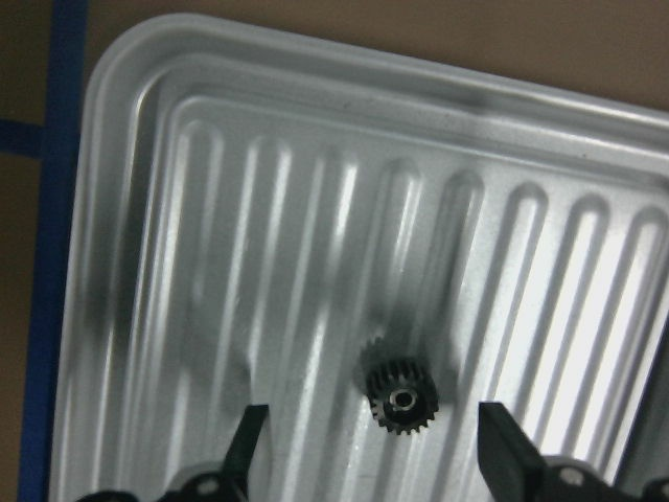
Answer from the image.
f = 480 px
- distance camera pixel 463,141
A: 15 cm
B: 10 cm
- A
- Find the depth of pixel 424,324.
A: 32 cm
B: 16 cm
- B
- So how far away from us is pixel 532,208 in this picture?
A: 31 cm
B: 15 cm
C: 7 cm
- B
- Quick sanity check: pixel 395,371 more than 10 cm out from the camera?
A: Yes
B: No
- A
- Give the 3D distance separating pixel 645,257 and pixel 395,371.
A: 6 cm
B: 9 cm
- B
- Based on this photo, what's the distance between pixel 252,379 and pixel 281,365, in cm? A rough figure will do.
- 1 cm.
